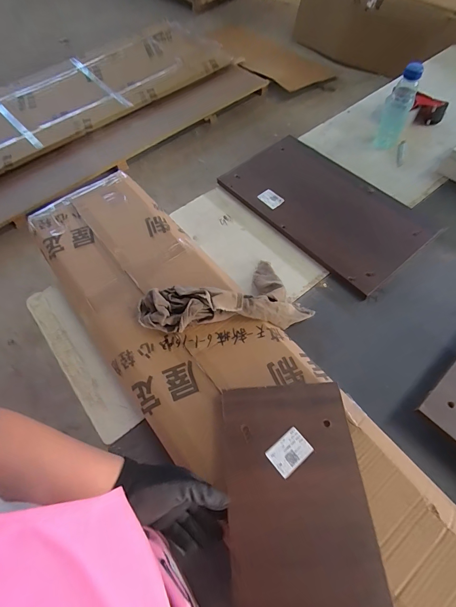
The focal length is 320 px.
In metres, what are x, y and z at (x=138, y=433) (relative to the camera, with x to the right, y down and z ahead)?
(-0.157, 0.227, 0.556)

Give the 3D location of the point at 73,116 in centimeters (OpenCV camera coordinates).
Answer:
(-97.2, -117.6, 199.7)

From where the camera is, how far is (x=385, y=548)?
0.418m

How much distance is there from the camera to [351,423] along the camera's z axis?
50.0 cm

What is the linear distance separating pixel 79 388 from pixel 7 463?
0.312m

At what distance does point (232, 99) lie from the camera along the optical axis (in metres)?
2.411

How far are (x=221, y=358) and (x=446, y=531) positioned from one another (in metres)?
0.389

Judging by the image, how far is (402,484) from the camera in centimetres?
45.4

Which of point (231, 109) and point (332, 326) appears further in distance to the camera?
point (231, 109)

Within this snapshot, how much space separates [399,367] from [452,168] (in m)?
0.585

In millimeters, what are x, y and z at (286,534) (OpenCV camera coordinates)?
(77, 302, 414)

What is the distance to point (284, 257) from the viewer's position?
73.0cm

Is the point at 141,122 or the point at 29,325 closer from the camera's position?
the point at 29,325

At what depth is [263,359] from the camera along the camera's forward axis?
553 millimetres

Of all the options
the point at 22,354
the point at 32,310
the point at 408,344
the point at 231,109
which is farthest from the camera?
the point at 231,109

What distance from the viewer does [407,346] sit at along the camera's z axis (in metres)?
0.615

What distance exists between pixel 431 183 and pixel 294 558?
90.6 centimetres

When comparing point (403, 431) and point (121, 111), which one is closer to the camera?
point (403, 431)

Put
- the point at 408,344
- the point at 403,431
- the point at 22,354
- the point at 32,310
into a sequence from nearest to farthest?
the point at 403,431 < the point at 408,344 < the point at 32,310 < the point at 22,354

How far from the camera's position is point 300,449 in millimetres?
460

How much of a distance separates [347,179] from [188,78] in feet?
7.193

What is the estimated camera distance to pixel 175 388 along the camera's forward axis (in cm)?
53.2

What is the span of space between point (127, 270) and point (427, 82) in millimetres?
1260
